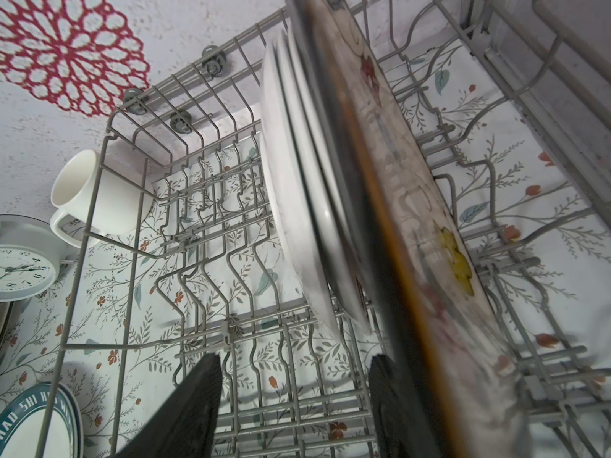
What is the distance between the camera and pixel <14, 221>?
33.0 centimeters.

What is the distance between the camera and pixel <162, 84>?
30.7 centimeters.

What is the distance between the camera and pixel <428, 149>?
26.4 centimeters.

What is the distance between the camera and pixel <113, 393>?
29.0 centimeters.

